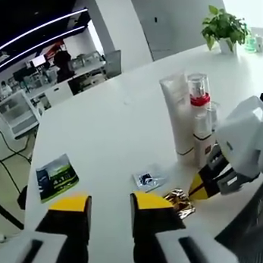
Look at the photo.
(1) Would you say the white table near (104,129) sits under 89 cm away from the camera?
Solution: Yep.
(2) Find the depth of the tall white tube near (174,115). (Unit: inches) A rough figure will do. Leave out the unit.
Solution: 10
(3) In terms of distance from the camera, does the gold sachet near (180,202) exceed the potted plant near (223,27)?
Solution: Nope.
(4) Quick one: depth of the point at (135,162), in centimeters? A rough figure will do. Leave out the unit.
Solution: 38
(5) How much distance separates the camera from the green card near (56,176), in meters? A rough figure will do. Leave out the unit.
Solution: 0.40
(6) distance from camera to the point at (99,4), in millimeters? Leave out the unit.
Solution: 2195
